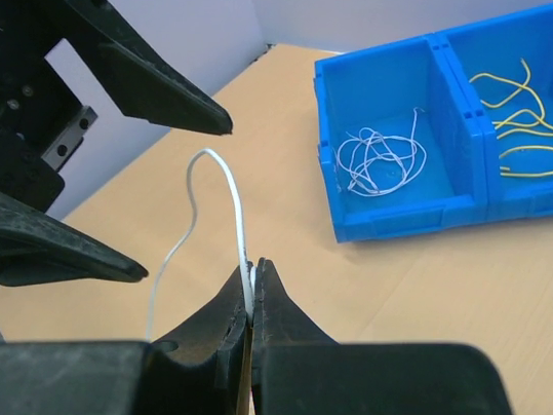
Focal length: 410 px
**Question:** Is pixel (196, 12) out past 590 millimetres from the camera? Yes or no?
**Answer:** Yes.

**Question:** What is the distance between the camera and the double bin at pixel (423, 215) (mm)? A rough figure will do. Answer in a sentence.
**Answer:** The range from the camera to the double bin at pixel (423, 215) is 411 millimetres.

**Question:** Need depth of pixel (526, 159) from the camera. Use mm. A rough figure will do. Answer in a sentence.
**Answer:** In camera coordinates, pixel (526, 159) has a depth of 473 millimetres.

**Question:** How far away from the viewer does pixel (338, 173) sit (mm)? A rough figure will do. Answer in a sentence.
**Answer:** The z-distance from the camera to pixel (338, 173) is 500 millimetres.

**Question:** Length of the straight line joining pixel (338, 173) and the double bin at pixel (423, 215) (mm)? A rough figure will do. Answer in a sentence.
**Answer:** The distance of pixel (338, 173) from the double bin at pixel (423, 215) is about 125 millimetres.

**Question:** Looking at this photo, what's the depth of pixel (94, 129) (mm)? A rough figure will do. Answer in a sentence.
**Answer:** From the viewpoint of this photo, pixel (94, 129) is 693 millimetres away.

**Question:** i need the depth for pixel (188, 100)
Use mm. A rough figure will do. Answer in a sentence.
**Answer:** From the viewpoint of this photo, pixel (188, 100) is 194 millimetres away.

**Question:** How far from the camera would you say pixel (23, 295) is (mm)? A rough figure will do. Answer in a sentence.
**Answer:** Along the camera's viewing axis, pixel (23, 295) is 572 millimetres out.

